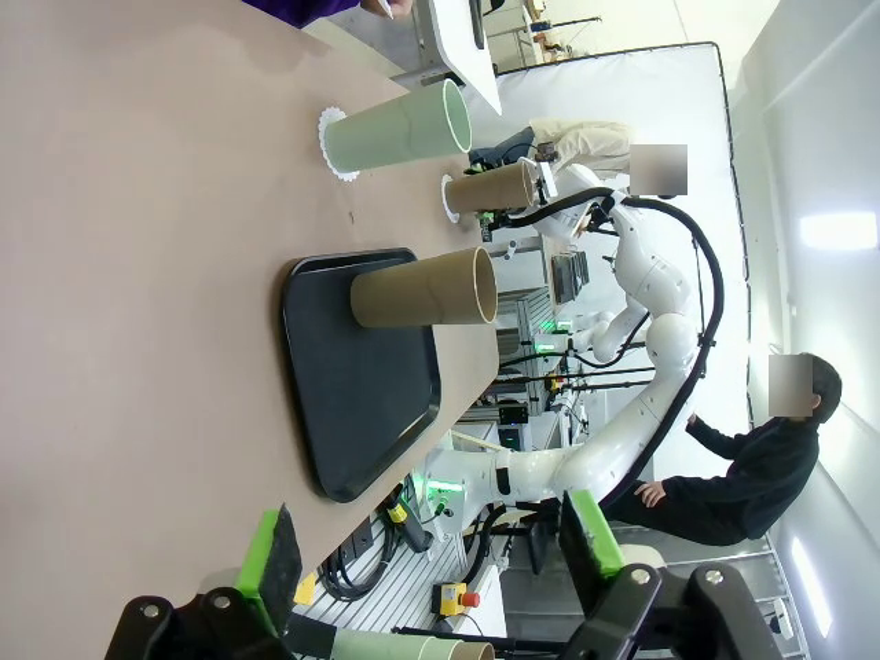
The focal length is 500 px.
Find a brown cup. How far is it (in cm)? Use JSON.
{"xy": [447, 289], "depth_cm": 51.9}
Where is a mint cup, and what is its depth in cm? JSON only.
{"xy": [420, 124], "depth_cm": 50.0}
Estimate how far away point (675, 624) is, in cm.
8.9
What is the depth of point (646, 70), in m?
2.866
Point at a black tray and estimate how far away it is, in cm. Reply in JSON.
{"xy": [365, 381], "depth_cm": 59.5}
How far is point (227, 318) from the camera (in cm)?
39.5
